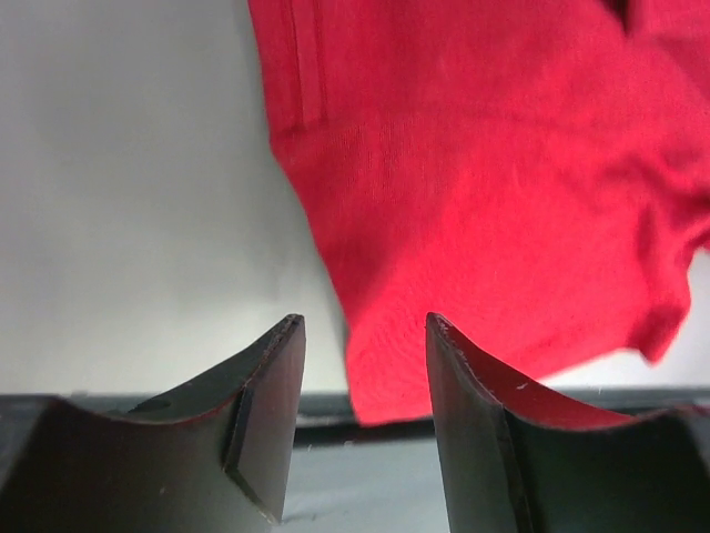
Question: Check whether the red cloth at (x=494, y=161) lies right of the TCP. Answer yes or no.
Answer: yes

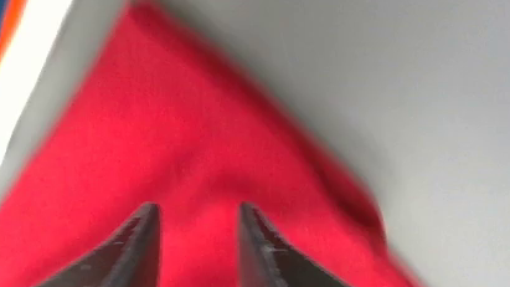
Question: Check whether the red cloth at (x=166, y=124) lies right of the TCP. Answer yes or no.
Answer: no

